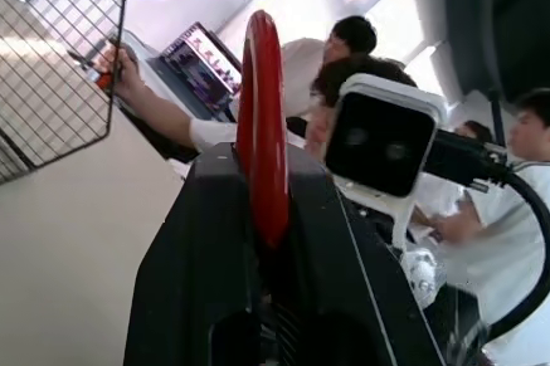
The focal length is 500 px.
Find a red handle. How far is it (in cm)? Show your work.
Position in the image: (257, 162)
Edge pixels: (255, 13), (266, 242)
Apparent size = sqrt((266 - 255)**2 + (242 - 13)**2) = 229 px
Real size ~ 3.4 cm
Depth = focal length * real size / apparent size = 500 * 3.4 / 229 = 7.4 cm
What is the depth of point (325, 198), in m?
0.07
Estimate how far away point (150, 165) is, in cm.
63.7
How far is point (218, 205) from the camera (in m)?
0.07
